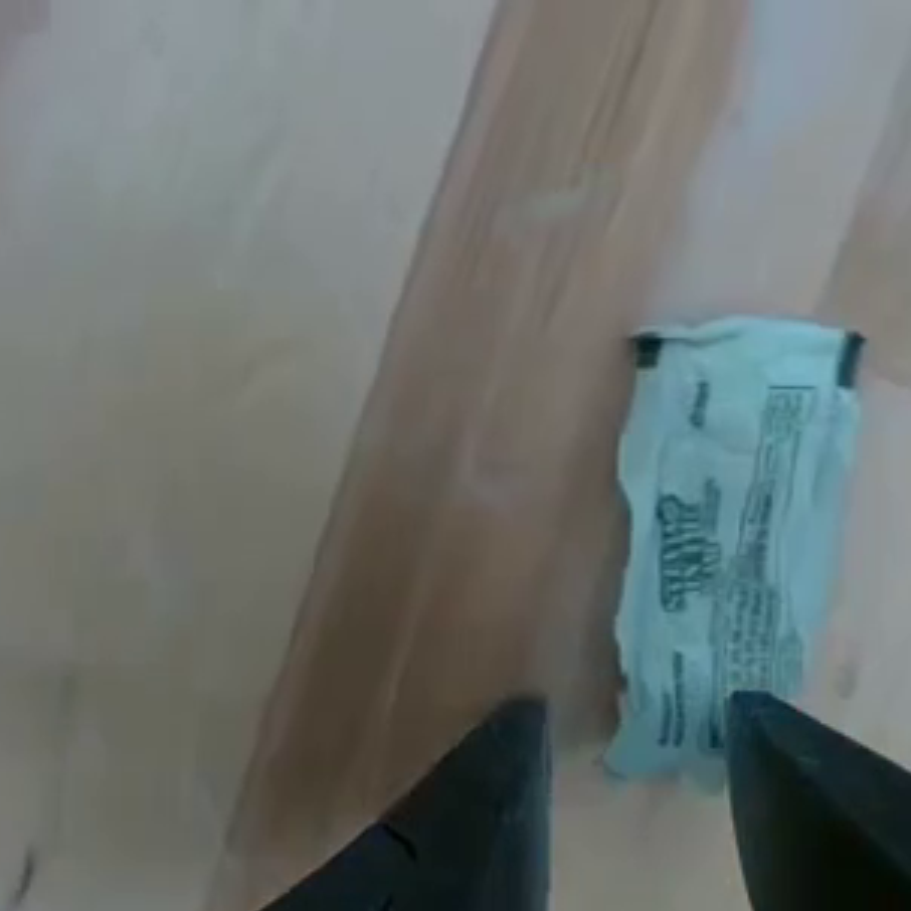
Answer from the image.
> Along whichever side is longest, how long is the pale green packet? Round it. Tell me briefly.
Tip to tip, the pale green packet measures about 5 centimetres.
